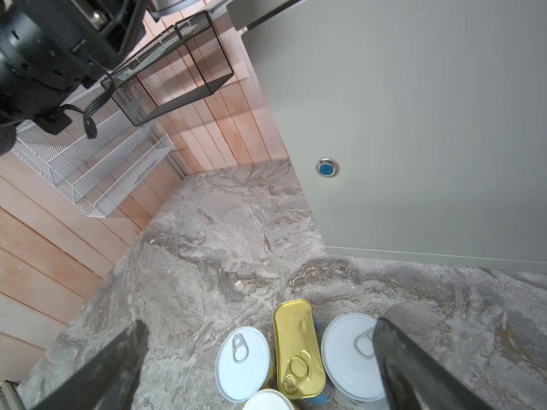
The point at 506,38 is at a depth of 0.16 metres.
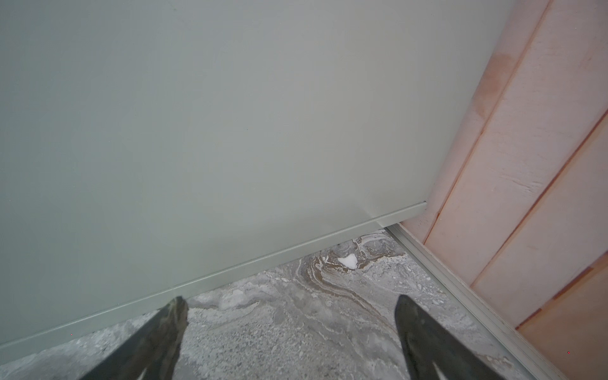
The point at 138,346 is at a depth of 0.07 metres.
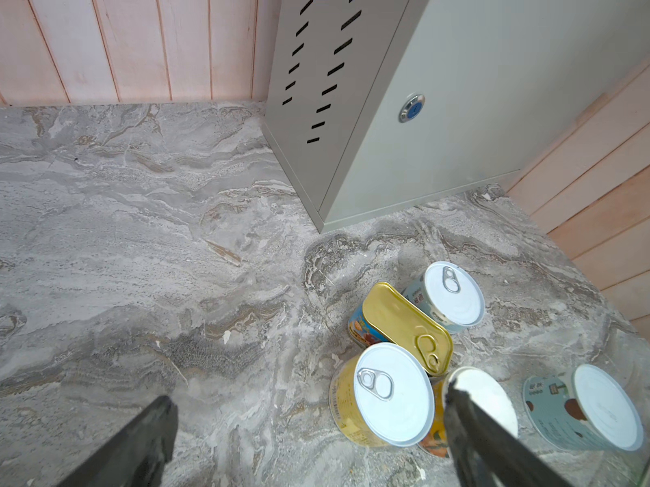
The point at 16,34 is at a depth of 0.32 metres.
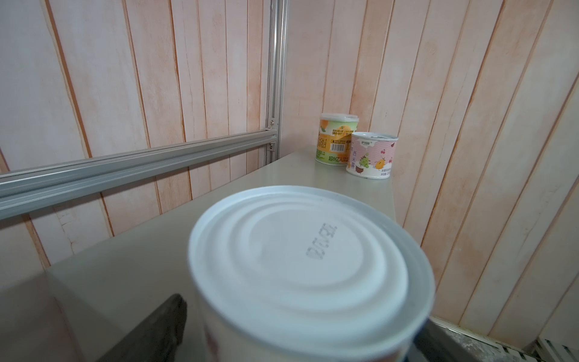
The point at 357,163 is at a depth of 0.34 metres.
